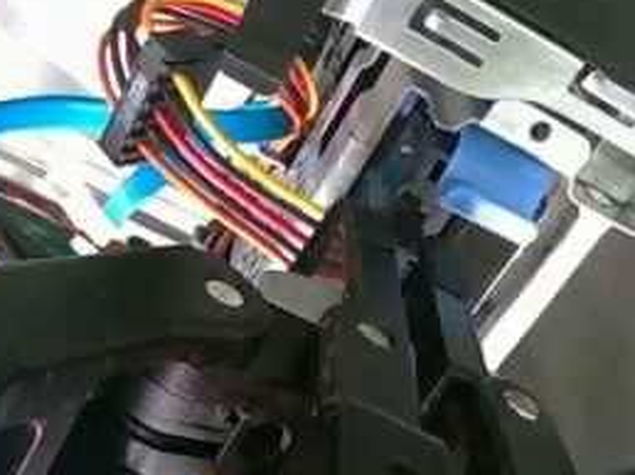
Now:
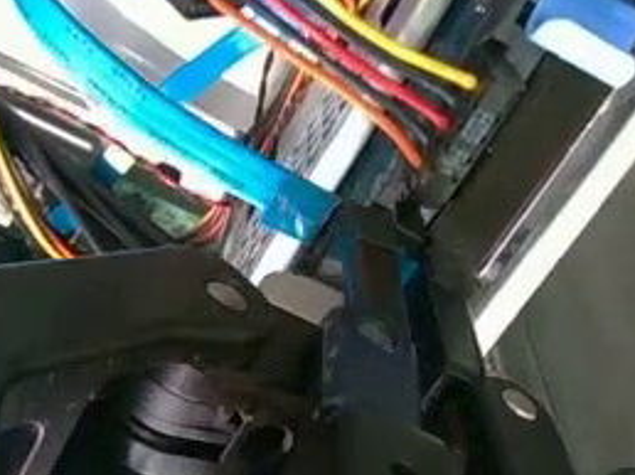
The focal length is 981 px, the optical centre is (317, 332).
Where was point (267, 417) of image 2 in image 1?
on the gripper
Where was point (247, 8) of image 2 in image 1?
[173, 160]
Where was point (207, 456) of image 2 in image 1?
on the gripper
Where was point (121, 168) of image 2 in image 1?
[87, 255]
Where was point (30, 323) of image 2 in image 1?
on the gripper
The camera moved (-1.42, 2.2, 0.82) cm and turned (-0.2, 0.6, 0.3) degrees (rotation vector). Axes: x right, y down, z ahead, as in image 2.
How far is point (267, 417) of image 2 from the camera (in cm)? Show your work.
Same point in image 1: it moves with the camera, so can't triangulate
Estimated depth ≈ 10.8 cm
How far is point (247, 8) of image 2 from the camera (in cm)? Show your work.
Same point in image 1: (173, 160)
Lens distortion: small
Corrected for the turn = (173, 160) rotated by (0.2, -0.6, -0.3) degrees = (161, 157)
Shift in y = 157 − 8 = 149 px
Pixels from centre = 157 − 332 = -175 px
Depth = (focal length × move down − pixels from centre × move ahead) ÷ shift = (981 × 2.2 − (-175) × 0.82) ÷ 149 = (2158.2 − (-143.5)) ÷ 149 = 2301.7 ÷ 149 = 15.4 cm
